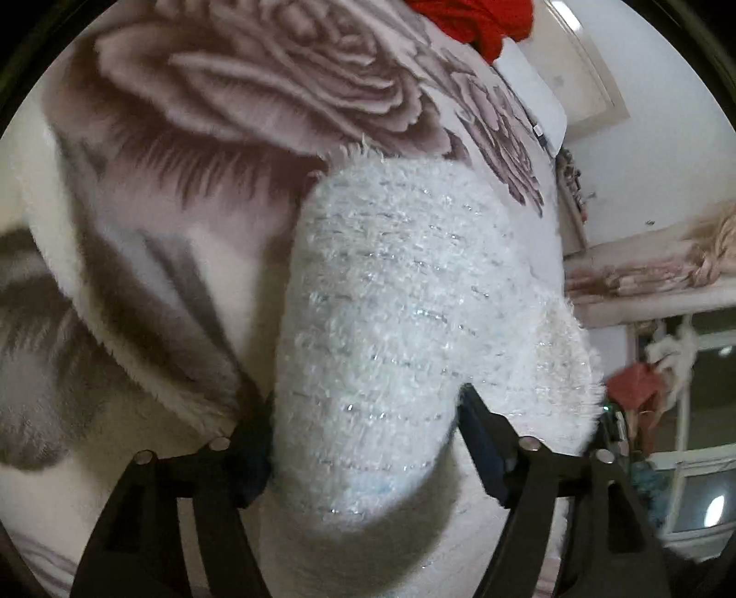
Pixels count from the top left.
Query: Is the gap between the camera and the spot at pixel (x=294, y=463) smaller than 2 inches? Yes or no?
Result: no
Query: Say the depth of the spot at pixel (x=468, y=123). Roughly is fine.
Result: ~14 inches
Query: what depth is the spot at pixel (x=292, y=232) at
Roughly is fine.
Result: ~6 inches
Query: Which is farther out, the spot at pixel (x=332, y=278) or the spot at pixel (x=499, y=97)?
Result: the spot at pixel (x=499, y=97)
Query: Measure how far the spot at pixel (x=468, y=123) and the spot at pixel (x=292, y=232) are from each other. Roughly is fine.
Result: ~15 inches
Query: Give me the range from the camera to the spot at pixel (x=236, y=454). Roughly is fine.
Result: ~3 inches
